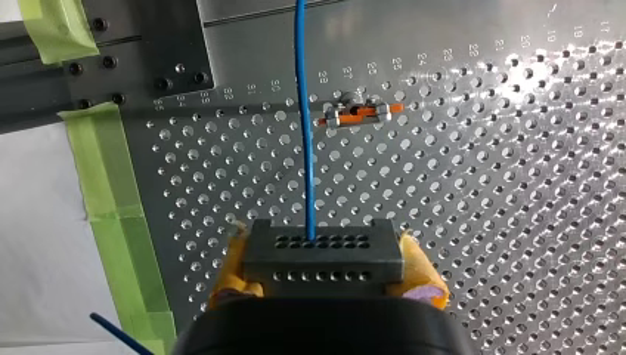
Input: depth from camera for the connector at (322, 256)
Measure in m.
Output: Approx. 0.116 m
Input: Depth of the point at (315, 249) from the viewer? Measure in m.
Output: Approx. 0.119 m
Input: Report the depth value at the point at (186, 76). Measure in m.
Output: Approx. 0.363 m
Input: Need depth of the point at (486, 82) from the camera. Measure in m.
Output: Approx. 0.358 m
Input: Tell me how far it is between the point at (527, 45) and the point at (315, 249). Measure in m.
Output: Approx. 0.312 m
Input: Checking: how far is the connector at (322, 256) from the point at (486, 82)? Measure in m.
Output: Approx. 0.296 m
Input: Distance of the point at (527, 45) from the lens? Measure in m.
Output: Approx. 0.350 m
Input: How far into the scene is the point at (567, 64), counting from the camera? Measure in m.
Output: Approx. 0.351 m
